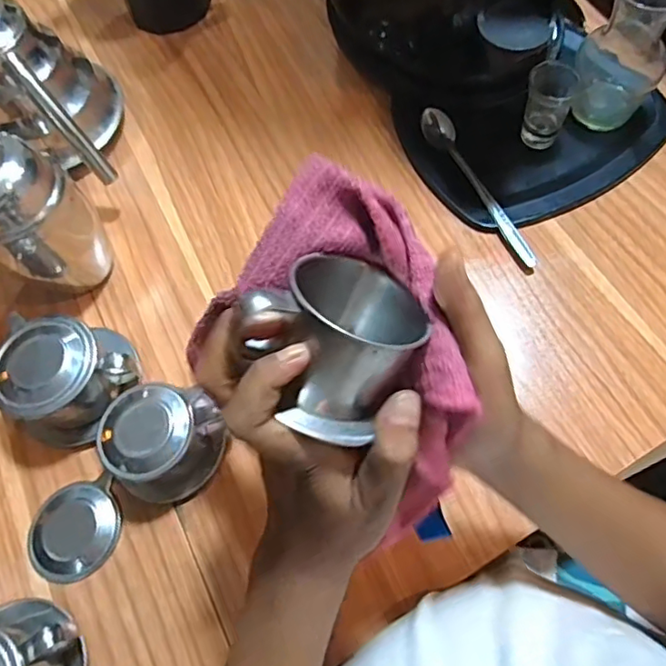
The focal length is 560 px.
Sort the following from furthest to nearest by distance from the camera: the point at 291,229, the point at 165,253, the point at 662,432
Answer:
the point at 165,253, the point at 662,432, the point at 291,229

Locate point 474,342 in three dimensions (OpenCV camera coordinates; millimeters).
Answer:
(60, 3, 232)

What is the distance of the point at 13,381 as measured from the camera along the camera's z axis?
0.405 meters

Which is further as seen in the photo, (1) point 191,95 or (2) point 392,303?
(1) point 191,95

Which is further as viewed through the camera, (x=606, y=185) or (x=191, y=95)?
(x=191, y=95)

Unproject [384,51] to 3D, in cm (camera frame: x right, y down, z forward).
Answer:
(5.3, -28.4, 53.8)

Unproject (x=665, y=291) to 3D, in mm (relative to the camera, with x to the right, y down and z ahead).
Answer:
(272, -35, 435)

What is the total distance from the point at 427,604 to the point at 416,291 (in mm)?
216

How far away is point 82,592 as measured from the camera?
413mm

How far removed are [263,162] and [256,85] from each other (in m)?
0.096

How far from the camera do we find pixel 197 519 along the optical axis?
42.2cm

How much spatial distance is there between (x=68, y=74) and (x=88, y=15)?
0.582 feet

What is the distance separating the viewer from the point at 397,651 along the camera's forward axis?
324mm

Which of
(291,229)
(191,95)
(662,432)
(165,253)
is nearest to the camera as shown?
(291,229)

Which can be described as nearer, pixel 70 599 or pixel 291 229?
pixel 291 229

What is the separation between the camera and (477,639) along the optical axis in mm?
301

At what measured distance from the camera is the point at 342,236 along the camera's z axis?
25.0 cm

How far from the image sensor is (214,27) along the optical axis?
1.970 feet

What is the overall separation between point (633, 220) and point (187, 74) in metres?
0.461

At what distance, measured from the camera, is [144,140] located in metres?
0.550

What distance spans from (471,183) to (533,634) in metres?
0.345

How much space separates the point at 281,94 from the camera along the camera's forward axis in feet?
1.821

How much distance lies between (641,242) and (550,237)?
0.077 meters
